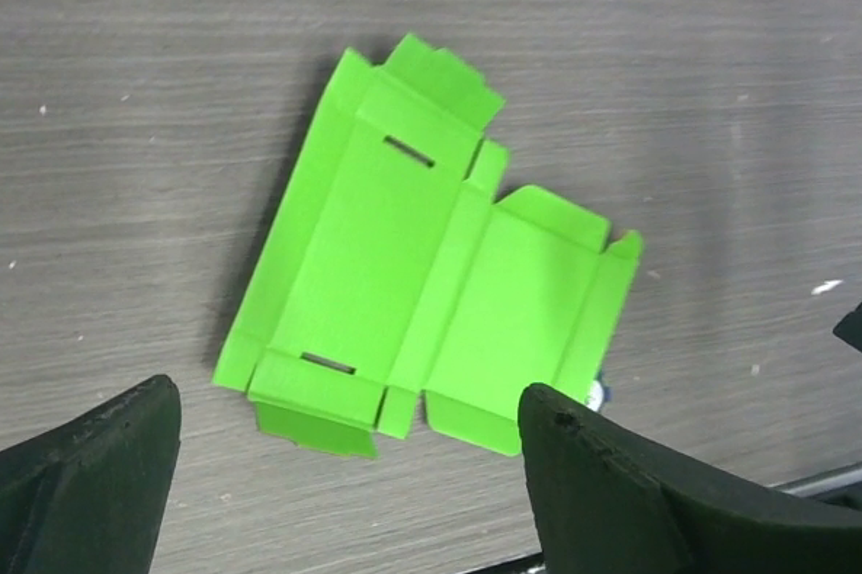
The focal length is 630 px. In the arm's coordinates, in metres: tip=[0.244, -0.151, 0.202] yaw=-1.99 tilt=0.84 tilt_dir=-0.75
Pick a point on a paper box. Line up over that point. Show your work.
Paper box: at (425, 285)
Where the gripper would land: (232, 326)
Gap right in the image ≈ 0.111 m
Gap up in the image ≈ 0.018 m
Image right, in the arm's axes = (cos(yaw), sin(yaw)) = (cos(-1.99), sin(-1.99)) = (-0.407, -0.913)
Image up, in the arm's axes = (-sin(yaw), cos(yaw)) = (0.913, -0.407)
Move = gap right × image right + gap up × image up = 0.111 × (-0.407, -0.913) + 0.018 × (0.913, -0.407) = (-0.029, -0.109) m
Target = tip + move = (0.244, -0.151) + (-0.029, -0.109) = (0.215, -0.260) m
Length of the move = √((-0.029)² + (-0.109)²) = 0.113 m
Lined up before moving (within 0.02 m)? 0.113 ≥ 0.02, so no
